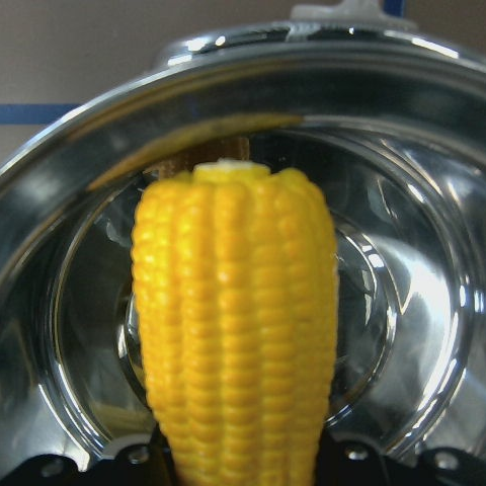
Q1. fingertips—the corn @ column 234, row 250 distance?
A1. My estimate: 77 millimeters.

